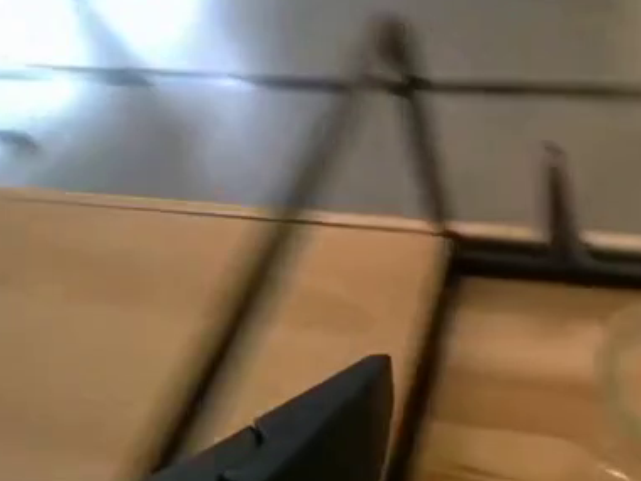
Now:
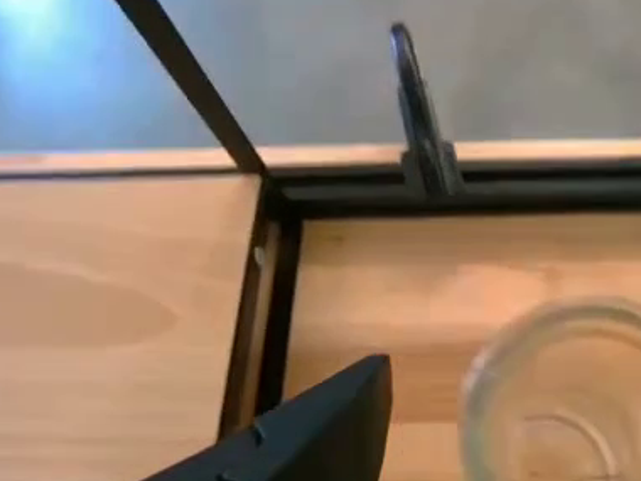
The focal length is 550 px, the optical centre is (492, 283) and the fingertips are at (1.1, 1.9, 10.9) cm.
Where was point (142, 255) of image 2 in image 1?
[365, 282]
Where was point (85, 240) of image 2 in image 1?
[329, 267]
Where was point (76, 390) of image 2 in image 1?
[308, 363]
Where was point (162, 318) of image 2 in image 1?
[371, 324]
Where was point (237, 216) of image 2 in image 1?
[431, 264]
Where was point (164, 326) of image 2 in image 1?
[371, 329]
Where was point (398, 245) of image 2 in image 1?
[537, 303]
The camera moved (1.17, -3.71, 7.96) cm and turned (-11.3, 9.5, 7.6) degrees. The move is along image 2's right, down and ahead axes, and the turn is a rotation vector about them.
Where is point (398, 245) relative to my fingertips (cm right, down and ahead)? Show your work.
Match in image 1: (537, 303)
Lens distortion: small
Without the rotation = (537, 303) rotated by (11.3, -9.5, -7.6) degrees = (441, 194)
Disparity in y = 194 − 245 = -51 px
Pixels from centre = 194 − 283 = -89 px
Depth = (focal length × move down − pixels from centre × move ahead) ÷ disparity = (550 × (-3.71) − (-89) × 7.96) ÷ (-51) = (-2040.5 − (-708.44)) ÷ (-51) = -1332.06 ÷ (-51) = 26.1 cm
Right of the camera = (x − centre x) × depth ÷ focal length = (398 − 492) × 26.1 ÷ 550 = -4.5 cm
Down from the camera = (y − centre y) × depth ÷ focal length = (245 − 283) × 26.1 ÷ 550 = -1.8 cm
Offset = (right, down, depth) − fingertips = (-4.5, -1.8, 26.1) − (1.1, 1.9, 10.9) = (-5.6, -3.7, 15.2) cm
Between the fingers? no
